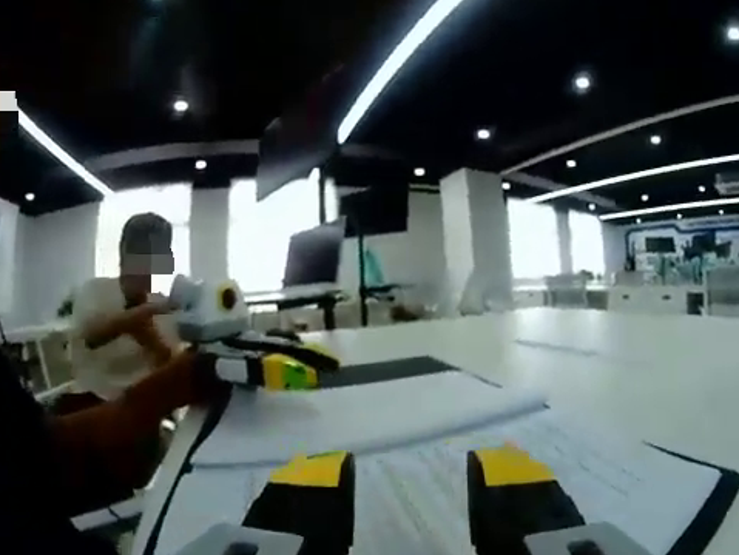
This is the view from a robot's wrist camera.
Distance of the spot at [608, 239] from the lens (feet)? A rough figure will do.
Answer:
18 ft
Distance of the spot at [355, 171] from the lens (feet)? A rough figure will do.
Answer:
16 ft
Distance of the spot at [608, 196] from the lens (feet)? A rough figure will do.
Answer:
17 ft
Distance of the spot at [494, 158] from the lens (feet)? A rough figure will do.
Answer:
15 ft
Distance of the spot at [522, 315] from the lens (feet)? A rough figure will do.
Answer:
3 ft
Distance of the spot at [590, 128] from the lens (feet)? A rough figure will do.
Answer:
10 ft
Please estimate how far the spot at [355, 171] lies from the spot at [522, 315]. [feet] A rough figure will do.
Answer:
14 ft
